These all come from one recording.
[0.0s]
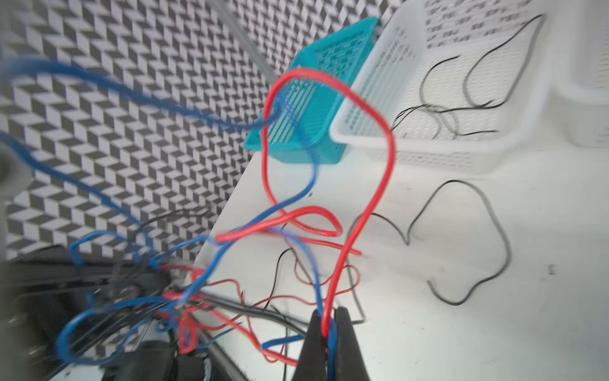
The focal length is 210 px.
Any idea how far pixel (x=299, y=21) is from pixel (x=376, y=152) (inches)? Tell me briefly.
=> Close to 17.8in.
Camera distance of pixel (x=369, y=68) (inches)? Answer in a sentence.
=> The depth is 15.9in.
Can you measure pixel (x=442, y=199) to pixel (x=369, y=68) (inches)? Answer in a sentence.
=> My estimate is 10.4in.
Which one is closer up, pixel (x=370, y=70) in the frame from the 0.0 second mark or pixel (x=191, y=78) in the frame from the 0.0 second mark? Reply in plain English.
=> Pixel (x=370, y=70) in the frame from the 0.0 second mark, I think.
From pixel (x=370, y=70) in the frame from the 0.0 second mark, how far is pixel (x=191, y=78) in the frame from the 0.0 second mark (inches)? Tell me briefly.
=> About 20.6in.
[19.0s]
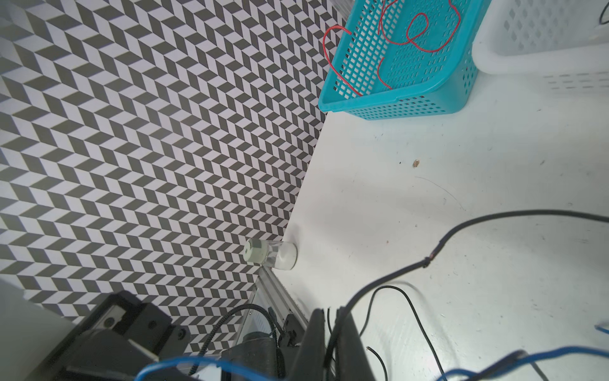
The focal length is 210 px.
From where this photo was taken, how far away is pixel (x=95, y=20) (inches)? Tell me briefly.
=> 14.9in, roughly.
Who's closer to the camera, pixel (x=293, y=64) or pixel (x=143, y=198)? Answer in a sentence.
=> Pixel (x=143, y=198) is nearer.
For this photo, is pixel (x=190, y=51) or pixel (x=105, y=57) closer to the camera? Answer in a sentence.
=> Pixel (x=105, y=57) is nearer.
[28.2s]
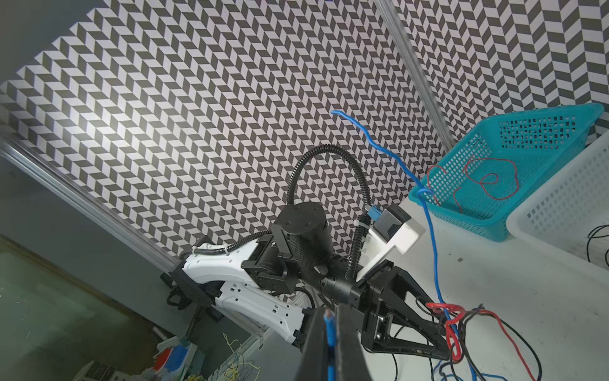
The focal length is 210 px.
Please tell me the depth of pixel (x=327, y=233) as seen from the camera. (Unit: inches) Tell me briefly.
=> Roughly 10.3in.
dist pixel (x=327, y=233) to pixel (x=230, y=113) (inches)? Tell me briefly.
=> Roughly 21.4in in a straight line.
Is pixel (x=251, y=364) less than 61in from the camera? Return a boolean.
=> true
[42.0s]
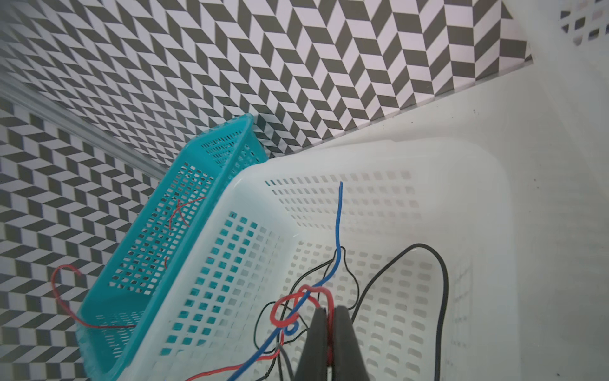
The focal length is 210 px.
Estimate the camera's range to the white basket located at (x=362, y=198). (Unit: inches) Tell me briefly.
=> Depth: 8.9in.
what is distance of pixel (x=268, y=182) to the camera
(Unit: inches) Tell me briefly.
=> Close to 10.4in.
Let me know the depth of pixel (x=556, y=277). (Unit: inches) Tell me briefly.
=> Looks like 6.0in.
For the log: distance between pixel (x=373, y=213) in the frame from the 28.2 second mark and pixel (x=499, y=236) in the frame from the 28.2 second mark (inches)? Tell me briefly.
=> Just about 16.3in.
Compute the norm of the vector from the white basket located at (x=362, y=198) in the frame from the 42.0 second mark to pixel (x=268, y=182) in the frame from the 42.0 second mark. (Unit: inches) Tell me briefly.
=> Just about 4.6in.
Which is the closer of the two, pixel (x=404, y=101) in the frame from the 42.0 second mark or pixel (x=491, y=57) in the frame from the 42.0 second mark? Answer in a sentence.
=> That would be pixel (x=491, y=57) in the frame from the 42.0 second mark.
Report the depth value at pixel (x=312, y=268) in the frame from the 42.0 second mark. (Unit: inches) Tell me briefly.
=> 11.2in or so.
